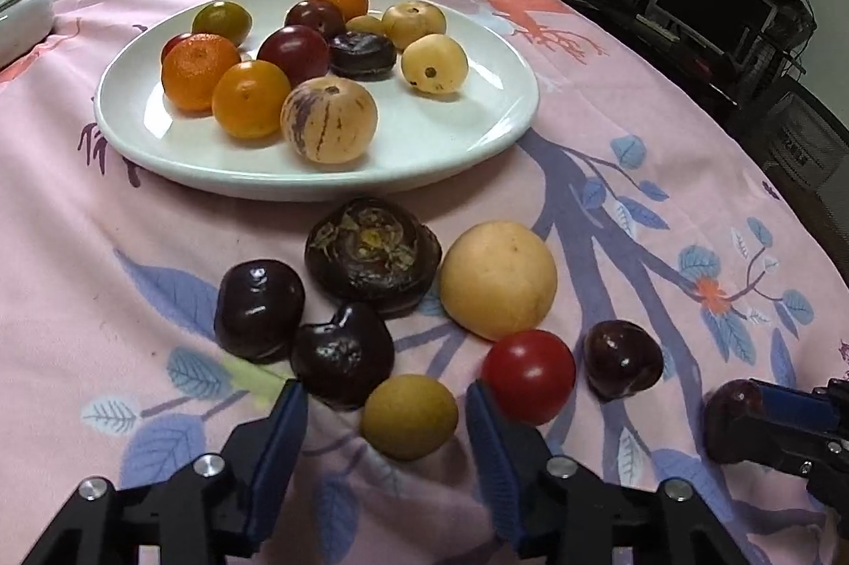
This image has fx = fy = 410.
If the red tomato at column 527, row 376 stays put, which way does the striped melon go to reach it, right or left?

right

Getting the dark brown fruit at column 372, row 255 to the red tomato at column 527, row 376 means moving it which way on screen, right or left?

right

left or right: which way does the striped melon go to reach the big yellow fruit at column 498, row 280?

right

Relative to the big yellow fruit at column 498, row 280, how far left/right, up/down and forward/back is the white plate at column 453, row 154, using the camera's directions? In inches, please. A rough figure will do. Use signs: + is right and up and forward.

(0, 2, 1)

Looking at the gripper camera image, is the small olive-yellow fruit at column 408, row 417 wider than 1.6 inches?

No.

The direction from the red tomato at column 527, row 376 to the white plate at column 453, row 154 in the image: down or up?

up

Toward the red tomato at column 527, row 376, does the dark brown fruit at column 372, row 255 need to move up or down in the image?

down

